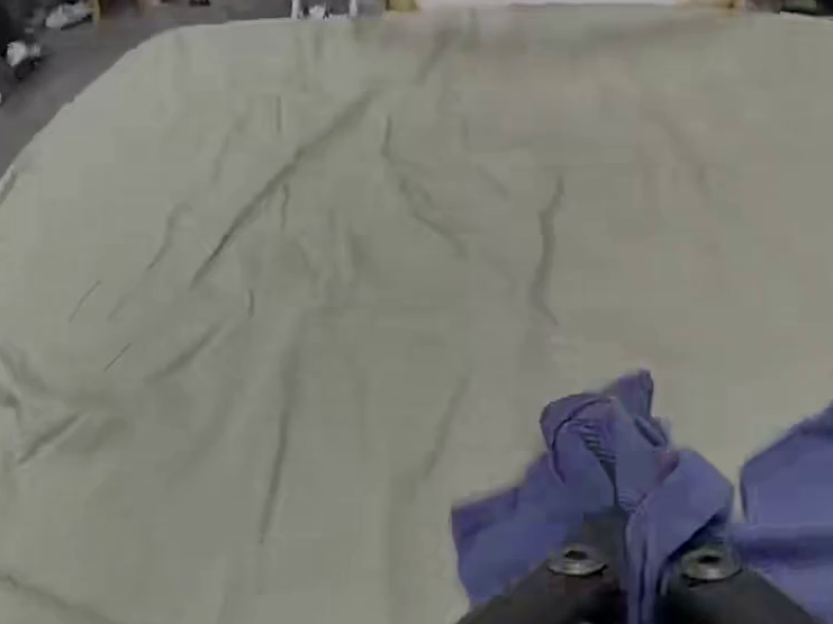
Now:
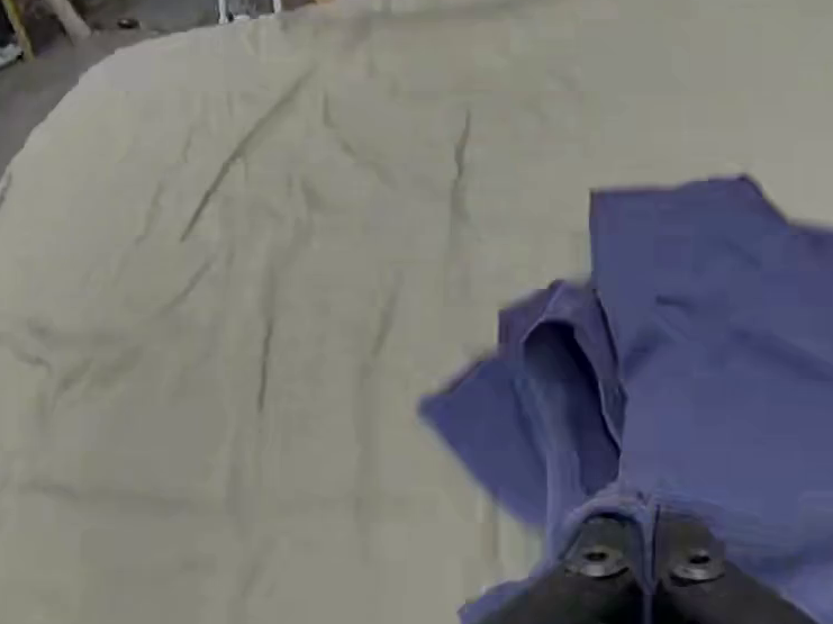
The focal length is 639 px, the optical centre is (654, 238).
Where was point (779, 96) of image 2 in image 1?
out of view
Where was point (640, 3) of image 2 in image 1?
[759, 59]
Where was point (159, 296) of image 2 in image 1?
[160, 345]
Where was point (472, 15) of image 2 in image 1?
[568, 47]
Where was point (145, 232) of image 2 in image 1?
[158, 258]
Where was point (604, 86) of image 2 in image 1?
[719, 156]
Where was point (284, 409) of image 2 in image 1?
[292, 535]
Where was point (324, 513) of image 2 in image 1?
out of view
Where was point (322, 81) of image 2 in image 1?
[387, 103]
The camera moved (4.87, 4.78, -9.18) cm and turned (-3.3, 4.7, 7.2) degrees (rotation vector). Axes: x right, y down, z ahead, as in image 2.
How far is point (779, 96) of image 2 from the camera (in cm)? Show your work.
In image 1: out of view, so can't triangulate
Depth ~ 59.8 cm
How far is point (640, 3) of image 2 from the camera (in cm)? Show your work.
In image 1: (759, 59)
Lens distortion: too large to triangulate
Depth ~ 74.6 cm
